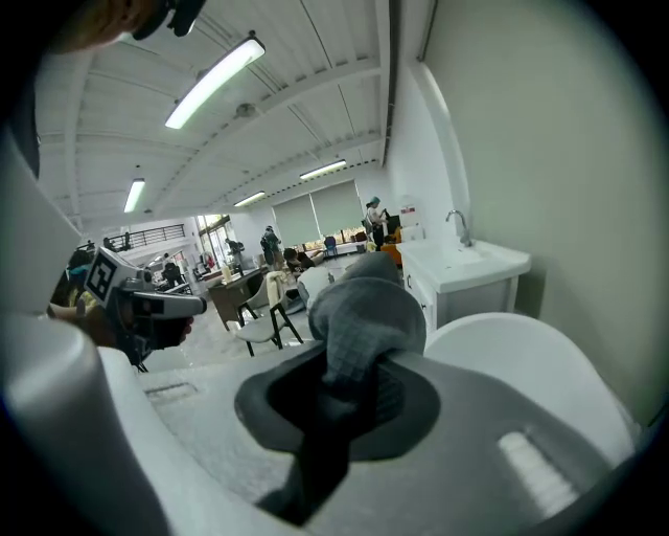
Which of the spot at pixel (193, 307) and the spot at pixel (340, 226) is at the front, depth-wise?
the spot at pixel (193, 307)

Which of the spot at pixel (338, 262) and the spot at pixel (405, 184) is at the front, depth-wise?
the spot at pixel (405, 184)

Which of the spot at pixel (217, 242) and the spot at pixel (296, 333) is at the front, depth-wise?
the spot at pixel (296, 333)

